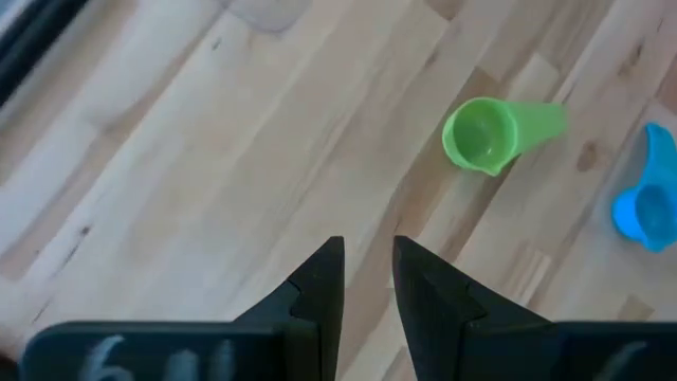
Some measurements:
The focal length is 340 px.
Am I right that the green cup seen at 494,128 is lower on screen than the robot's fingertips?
No
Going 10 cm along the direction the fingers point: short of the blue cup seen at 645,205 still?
Yes
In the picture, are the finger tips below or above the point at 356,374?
Above
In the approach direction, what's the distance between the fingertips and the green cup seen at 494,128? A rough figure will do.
Roughly 0.23 m
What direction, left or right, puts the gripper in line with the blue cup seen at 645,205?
Right
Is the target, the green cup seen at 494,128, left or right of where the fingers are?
Right
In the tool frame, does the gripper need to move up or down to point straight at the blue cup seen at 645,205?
Down
